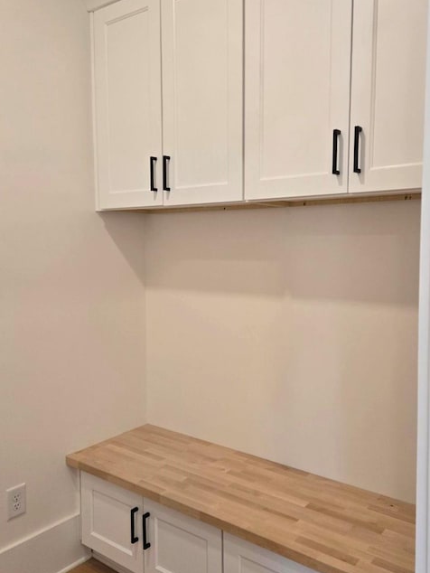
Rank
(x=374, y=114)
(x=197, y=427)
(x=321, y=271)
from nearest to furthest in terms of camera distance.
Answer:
(x=374, y=114), (x=321, y=271), (x=197, y=427)

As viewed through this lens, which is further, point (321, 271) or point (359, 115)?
point (321, 271)

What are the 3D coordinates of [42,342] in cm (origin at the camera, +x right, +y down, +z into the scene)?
(-71, 23, 208)

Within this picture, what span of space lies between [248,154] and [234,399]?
107 cm

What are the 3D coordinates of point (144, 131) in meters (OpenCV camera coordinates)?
(-0.29, -0.64, 2.05)

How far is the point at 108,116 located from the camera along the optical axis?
2.17 meters

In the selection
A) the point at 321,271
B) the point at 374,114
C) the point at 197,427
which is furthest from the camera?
the point at 197,427

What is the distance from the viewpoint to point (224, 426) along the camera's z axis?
2.25 m

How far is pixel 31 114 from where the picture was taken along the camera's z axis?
6.57 feet

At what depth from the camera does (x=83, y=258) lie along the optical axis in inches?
87.3

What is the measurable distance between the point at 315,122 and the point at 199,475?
1372 mm

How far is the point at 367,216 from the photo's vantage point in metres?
1.79

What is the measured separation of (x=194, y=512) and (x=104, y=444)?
29.2 inches

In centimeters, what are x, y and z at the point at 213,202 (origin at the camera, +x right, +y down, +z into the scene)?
(0, -31, 186)

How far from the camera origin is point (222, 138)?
1.81 metres

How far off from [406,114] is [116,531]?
6.24 ft

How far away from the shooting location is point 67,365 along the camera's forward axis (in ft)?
7.17

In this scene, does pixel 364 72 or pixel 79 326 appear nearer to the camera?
pixel 364 72

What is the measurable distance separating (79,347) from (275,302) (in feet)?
2.93

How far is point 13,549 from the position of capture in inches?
79.2

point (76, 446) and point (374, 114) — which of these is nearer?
point (374, 114)

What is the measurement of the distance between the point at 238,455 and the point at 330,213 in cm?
109

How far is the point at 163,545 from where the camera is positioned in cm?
191
